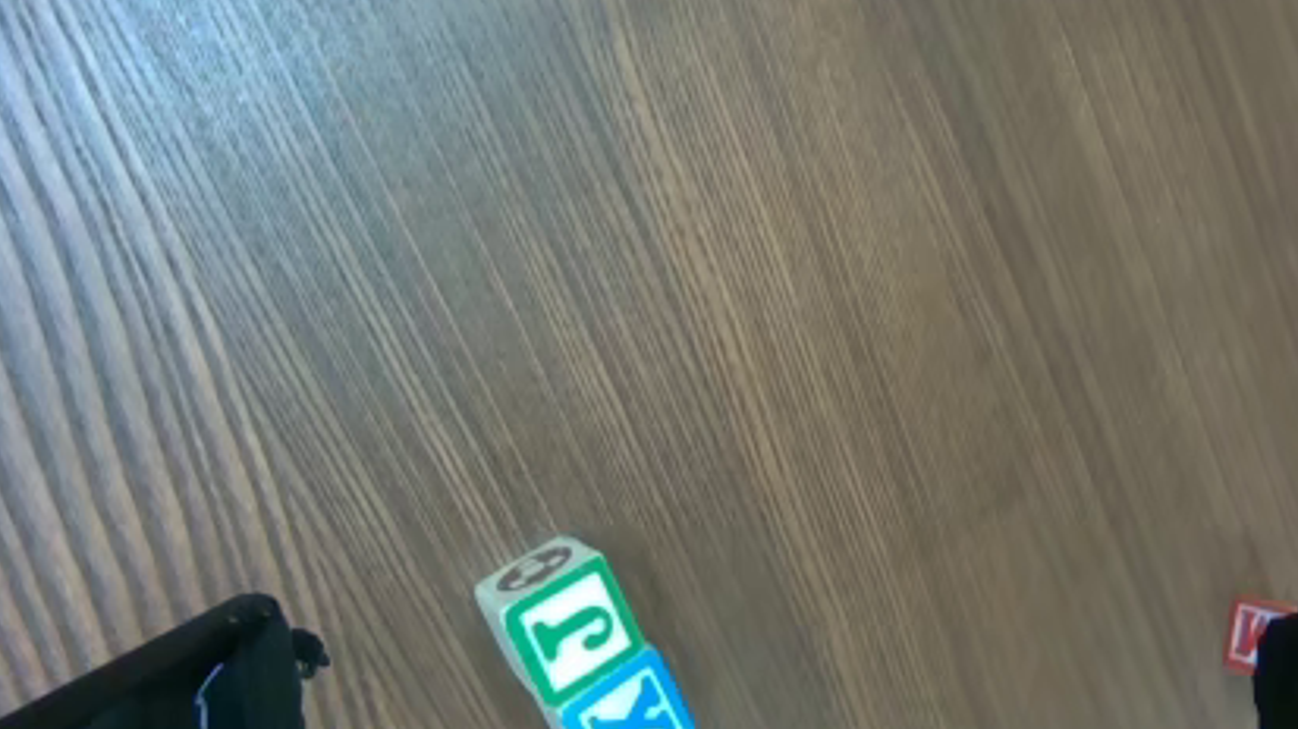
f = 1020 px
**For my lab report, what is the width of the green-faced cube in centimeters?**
approximately 3.2cm

